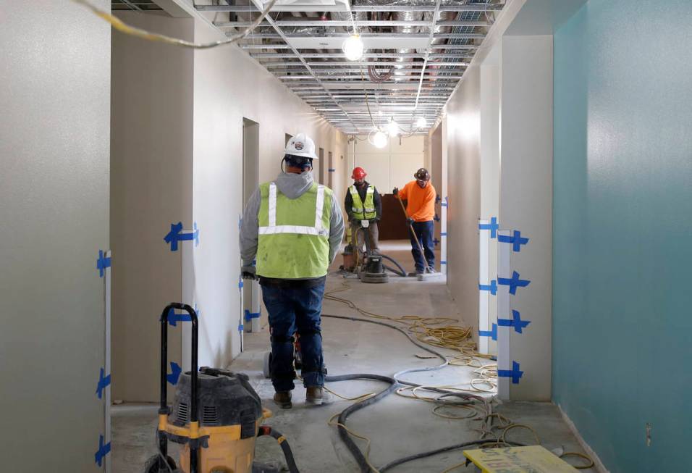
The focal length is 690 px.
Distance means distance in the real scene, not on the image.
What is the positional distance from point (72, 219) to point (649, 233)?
219 centimetres

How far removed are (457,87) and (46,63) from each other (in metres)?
5.71

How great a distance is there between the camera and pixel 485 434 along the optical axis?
3.62m

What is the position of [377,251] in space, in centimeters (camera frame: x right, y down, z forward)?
(47, 23, 1016)

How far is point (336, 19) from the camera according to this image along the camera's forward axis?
4867 mm

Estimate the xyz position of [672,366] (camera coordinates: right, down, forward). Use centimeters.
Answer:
(113, 45, 237)

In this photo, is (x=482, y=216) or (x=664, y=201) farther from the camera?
(x=482, y=216)

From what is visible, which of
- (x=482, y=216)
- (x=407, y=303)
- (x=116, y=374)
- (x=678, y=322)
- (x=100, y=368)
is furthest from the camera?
(x=407, y=303)

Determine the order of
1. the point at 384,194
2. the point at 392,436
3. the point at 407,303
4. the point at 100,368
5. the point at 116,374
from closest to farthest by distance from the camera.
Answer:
the point at 100,368 → the point at 392,436 → the point at 116,374 → the point at 407,303 → the point at 384,194

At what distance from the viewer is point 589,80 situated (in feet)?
11.0

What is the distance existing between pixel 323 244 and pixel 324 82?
12.6ft

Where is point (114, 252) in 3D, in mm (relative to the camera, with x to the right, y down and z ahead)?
(-1469, 101, 4355)

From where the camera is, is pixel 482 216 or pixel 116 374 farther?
pixel 482 216

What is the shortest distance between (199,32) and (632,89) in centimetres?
274

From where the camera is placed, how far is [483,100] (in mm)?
5410

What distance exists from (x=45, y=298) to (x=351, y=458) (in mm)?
1665

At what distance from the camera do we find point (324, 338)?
6078 mm

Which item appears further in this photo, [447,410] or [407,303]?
[407,303]

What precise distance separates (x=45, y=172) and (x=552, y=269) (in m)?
2.95

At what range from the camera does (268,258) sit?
13.3ft

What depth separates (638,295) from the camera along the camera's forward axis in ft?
8.77

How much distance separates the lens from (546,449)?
319 centimetres

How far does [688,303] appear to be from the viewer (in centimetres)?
224
